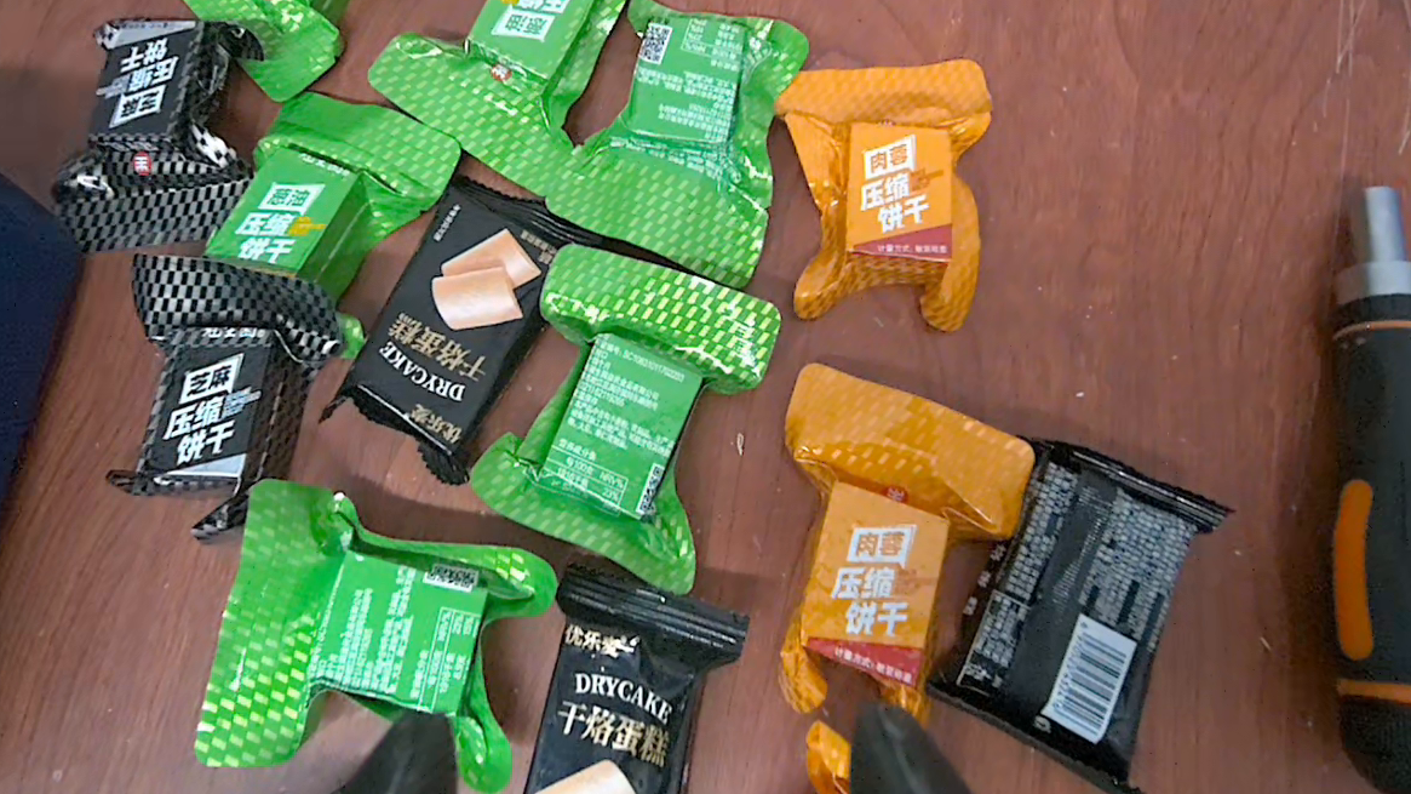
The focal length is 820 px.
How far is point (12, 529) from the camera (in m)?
0.243
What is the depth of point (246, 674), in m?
0.214
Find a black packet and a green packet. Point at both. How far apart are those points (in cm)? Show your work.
Black packet: pixel (1064, 611), depth ≈ 21.2 cm
Green packet: pixel (361, 611), depth ≈ 21.6 cm
Offset in the image plane ≈ 18.4 cm
Depth offset = 21.6 − 21.2 = 0.4 cm
Total distance = √(offset in the image plane² + depth offset²) = √(18.4² + 0.4²) = 18.4 cm
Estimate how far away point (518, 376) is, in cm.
25.0
